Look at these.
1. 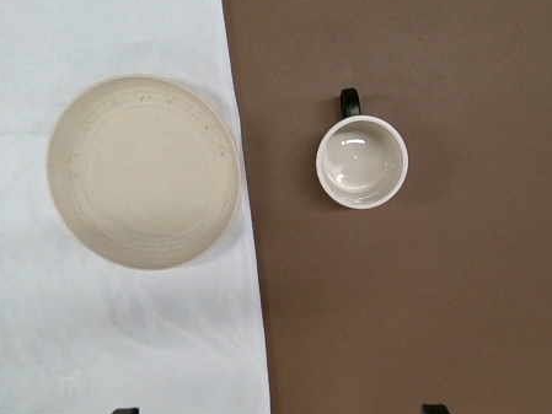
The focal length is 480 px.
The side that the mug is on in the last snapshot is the right.
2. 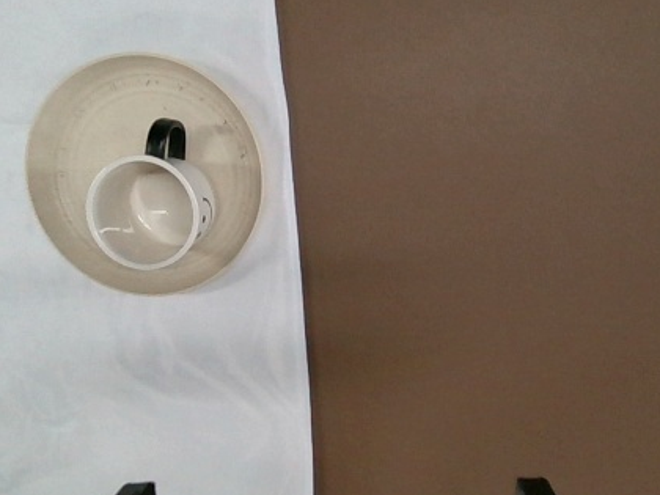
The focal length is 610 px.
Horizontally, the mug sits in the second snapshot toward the left.
